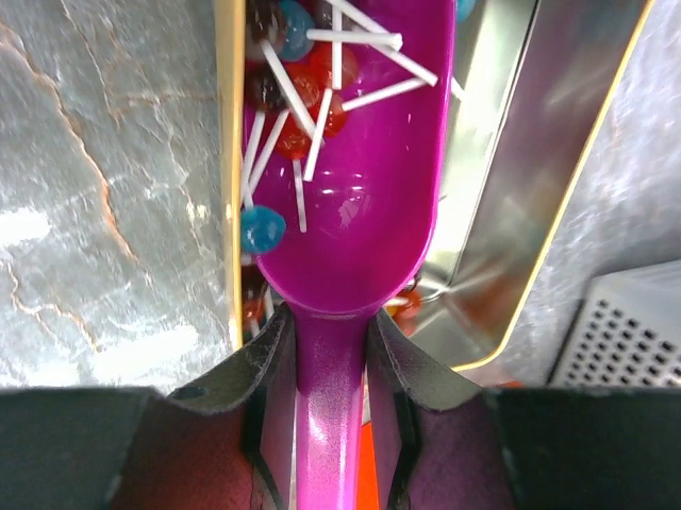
Prompt: How far back from the lens is the magenta scoop at pixel (362, 213)?
Response: approx. 126 mm

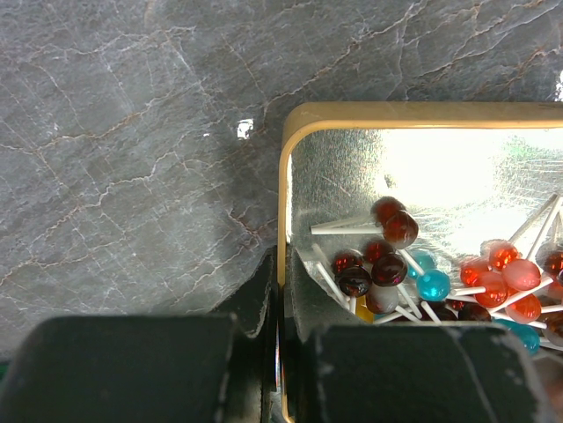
Prompt: How far back from the lens is the gold tin at pixel (396, 113)?
Response: approx. 116 mm

